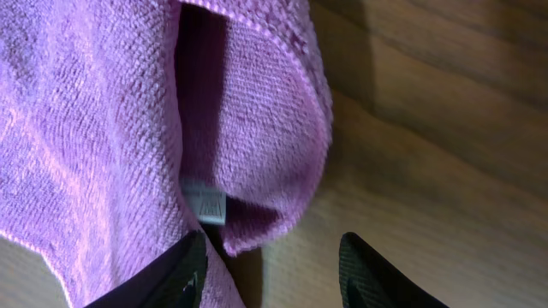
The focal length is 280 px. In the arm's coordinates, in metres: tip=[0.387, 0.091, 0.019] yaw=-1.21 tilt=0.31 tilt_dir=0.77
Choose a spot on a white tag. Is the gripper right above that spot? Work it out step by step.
White tag: at (206, 199)
Spot straight below the gripper: (276, 233)
Offset right in the picture ≈ -0.030 m
Offset up in the picture ≈ 0.012 m
Picture right, in the arm's axes = (cos(yaw), sin(yaw)) = (cos(-1.21), sin(-1.21)) = (0.353, -0.936)
Picture up, in the arm's axes = (-sin(yaw), cos(yaw)) = (0.936, 0.353)
Move = offset right · picture right + offset up · picture up = -0.030 · (0.353, -0.936) + 0.012 · (0.936, 0.353) = (0.001, 0.032) m
Goal = tip + move = (0.387, 0.091) + (0.001, 0.032) = (0.388, 0.123) m
Distance to move = √(0.001² + 0.032²) = 0.032 m
Lined up (within 0.02 m)? 0.032 ≥ 0.02, so no
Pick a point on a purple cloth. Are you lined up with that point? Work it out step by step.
Purple cloth: at (128, 116)
Spot straight below the gripper: (276, 233)
Offset right in the picture ≈ -0.047 m
Offset up in the picture ≈ 0.046 m
Picture right, in the arm's axes = (cos(yaw), sin(yaw)) = (cos(-1.21), sin(-1.21)) = (0.353, -0.936)
Picture up, in the arm's axes = (-sin(yaw), cos(yaw)) = (0.936, 0.353)
Move = offset right · picture right + offset up · picture up = -0.047 · (0.353, -0.936) + 0.046 · (0.936, 0.353) = (0.026, 0.060) m
Goal = tip + move = (0.387, 0.091) + (0.026, 0.060) = (0.413, 0.151) m
Distance to move = √(0.026² + 0.060²) = 0.065 m
Lined up (within 0.02 m)? 0.065 ≥ 0.02, so no
